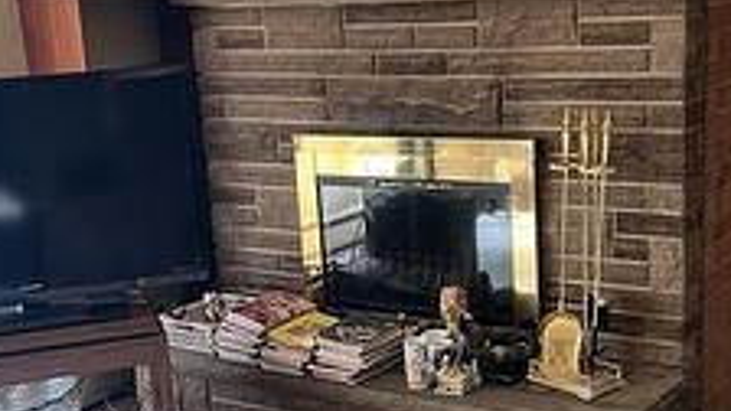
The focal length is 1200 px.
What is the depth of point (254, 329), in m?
3.695
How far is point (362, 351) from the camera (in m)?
3.514
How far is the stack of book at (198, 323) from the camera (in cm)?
382.4
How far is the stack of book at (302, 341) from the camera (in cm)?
361.5
